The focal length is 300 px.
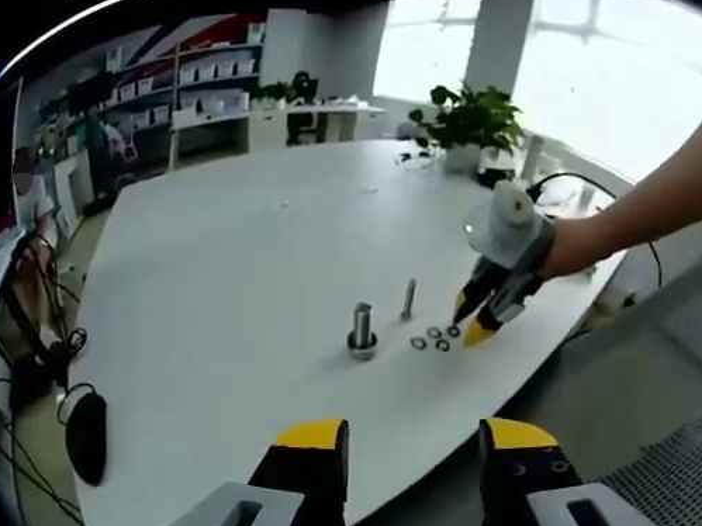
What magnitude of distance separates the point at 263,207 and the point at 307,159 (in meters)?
0.443

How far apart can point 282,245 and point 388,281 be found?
0.214 m

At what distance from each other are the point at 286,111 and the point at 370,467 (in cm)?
328.5

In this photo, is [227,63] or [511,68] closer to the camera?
[511,68]

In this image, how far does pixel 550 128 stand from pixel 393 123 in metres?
2.462

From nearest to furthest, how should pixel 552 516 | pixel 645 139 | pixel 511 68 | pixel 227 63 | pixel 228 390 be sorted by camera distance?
pixel 552 516 → pixel 228 390 → pixel 645 139 → pixel 511 68 → pixel 227 63

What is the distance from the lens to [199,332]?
359 millimetres

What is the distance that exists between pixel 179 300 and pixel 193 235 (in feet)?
0.690

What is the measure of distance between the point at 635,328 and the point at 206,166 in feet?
4.171

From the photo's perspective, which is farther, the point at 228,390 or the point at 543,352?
the point at 543,352

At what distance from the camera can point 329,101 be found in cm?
365.1

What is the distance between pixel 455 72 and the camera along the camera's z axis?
295.2 cm

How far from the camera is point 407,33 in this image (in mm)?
3368

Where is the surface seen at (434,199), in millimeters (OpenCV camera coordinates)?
(222, -178, 781)

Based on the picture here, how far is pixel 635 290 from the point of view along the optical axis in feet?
4.979

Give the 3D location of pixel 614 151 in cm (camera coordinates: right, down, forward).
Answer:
(207.3, -101.5, 160.8)

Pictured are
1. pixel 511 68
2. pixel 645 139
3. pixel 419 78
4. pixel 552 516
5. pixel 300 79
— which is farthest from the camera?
pixel 300 79

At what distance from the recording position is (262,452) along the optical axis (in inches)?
9.32

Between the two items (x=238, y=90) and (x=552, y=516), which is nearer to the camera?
(x=552, y=516)

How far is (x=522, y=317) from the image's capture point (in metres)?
0.397

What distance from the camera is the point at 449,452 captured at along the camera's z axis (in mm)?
235

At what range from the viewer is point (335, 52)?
482.3 centimetres

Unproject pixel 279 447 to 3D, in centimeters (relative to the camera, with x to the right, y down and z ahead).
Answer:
(-2.6, 5.7, 8.0)
